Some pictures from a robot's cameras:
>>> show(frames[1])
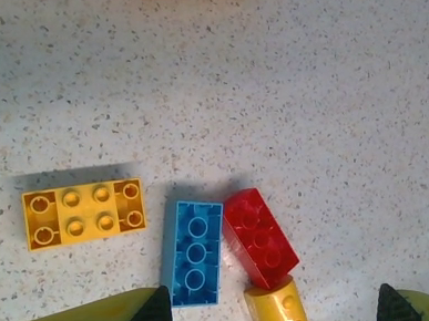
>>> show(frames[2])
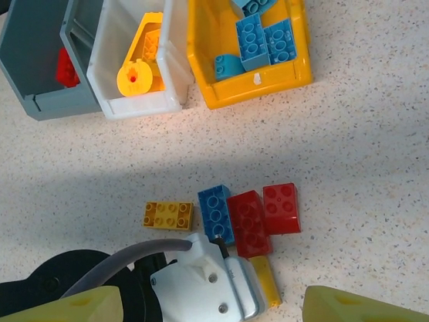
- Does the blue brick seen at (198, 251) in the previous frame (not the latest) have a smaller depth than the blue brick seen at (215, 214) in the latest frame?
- yes
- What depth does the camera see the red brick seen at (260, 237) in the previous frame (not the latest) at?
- 29.6 cm
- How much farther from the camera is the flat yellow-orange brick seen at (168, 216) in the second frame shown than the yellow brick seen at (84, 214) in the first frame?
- 11.4 cm
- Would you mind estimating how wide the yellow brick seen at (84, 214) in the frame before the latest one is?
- 3.1 cm
